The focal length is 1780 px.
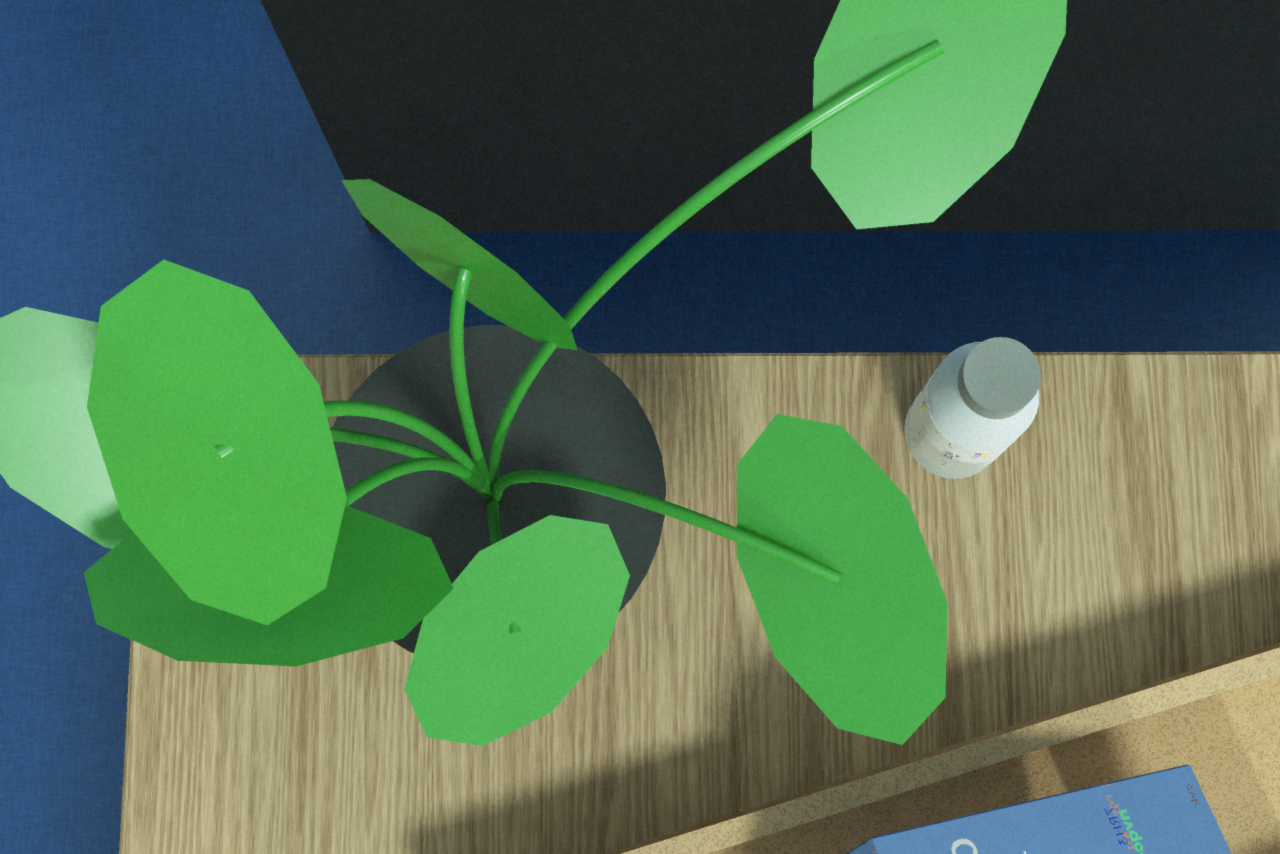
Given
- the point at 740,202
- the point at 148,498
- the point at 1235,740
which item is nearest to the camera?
the point at 148,498

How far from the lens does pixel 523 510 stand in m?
0.667

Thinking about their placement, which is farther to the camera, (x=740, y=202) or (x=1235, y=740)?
(x=740, y=202)

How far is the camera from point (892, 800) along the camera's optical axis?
2.488 feet

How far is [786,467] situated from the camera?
503 millimetres

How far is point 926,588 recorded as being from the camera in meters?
0.490

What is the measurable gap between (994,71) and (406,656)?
423 mm

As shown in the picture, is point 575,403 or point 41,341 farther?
point 575,403

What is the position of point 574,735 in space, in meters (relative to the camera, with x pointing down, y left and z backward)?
(0.133, 0.028, -0.767)

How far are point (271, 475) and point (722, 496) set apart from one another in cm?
39.1

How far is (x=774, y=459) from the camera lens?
50.4 cm

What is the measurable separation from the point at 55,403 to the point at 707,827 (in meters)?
0.312

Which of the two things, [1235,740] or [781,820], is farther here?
[1235,740]

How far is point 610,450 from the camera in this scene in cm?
67.1

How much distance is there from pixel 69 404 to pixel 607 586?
187mm

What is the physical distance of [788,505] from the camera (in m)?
0.504

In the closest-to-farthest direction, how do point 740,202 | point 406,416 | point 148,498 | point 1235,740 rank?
point 148,498 < point 406,416 < point 1235,740 < point 740,202

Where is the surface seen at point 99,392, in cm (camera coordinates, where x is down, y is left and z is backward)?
(-0.8, 12.4, -40.7)

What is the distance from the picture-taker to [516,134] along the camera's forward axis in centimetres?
132.4

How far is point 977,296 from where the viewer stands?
5.062ft

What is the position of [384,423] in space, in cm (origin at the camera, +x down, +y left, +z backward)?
(-0.1, 9.7, -67.3)

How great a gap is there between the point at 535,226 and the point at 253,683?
82.2 centimetres

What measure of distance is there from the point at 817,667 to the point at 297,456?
17.2 centimetres
